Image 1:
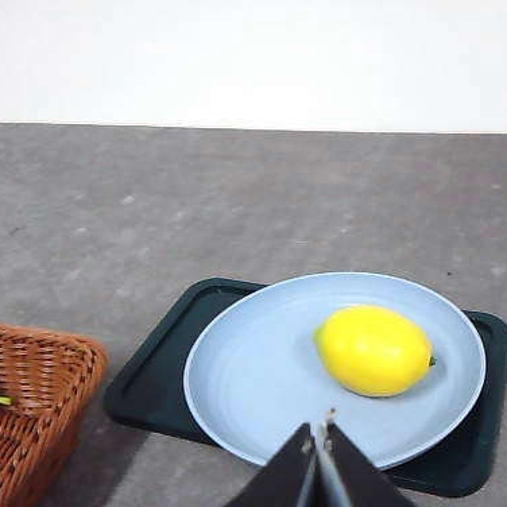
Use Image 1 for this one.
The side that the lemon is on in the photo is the right.
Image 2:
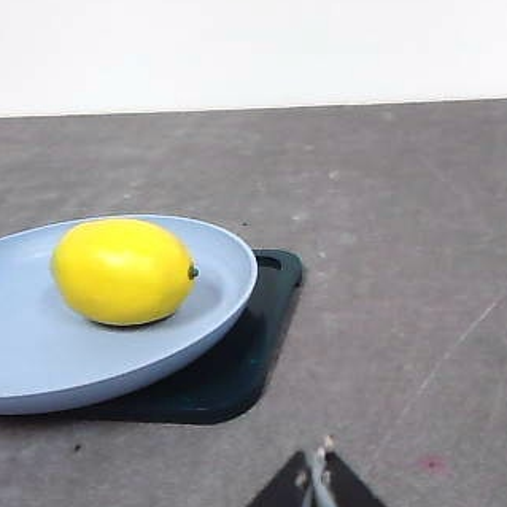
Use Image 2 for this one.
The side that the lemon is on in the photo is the left.
